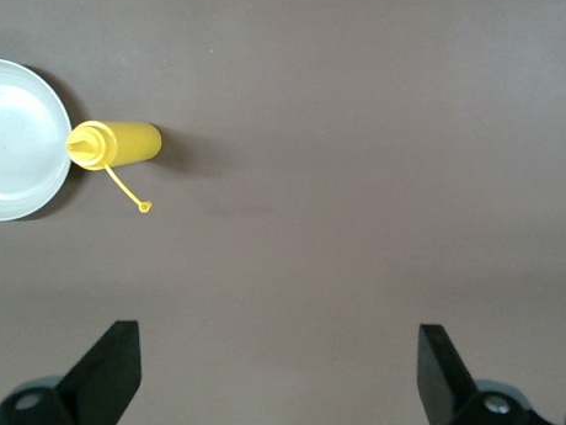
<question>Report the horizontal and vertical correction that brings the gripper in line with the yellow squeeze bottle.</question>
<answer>Left by 19.2cm / up by 4.1cm</answer>
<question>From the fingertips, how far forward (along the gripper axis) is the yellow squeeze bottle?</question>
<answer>29.2cm</answer>
